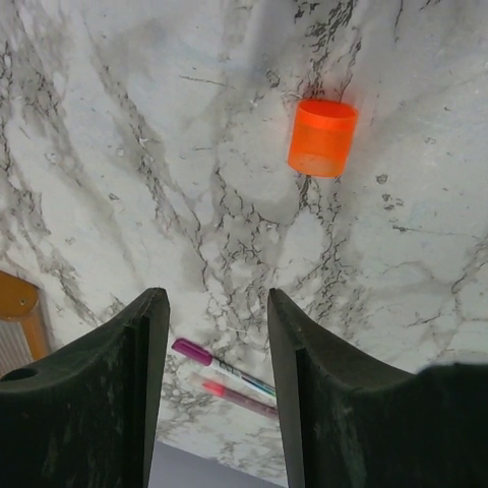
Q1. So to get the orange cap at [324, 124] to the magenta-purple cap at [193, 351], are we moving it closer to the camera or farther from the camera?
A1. farther

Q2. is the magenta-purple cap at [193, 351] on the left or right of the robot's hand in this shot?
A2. left

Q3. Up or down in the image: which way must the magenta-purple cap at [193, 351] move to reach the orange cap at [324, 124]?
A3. up

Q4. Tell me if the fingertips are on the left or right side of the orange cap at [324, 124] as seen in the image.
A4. left

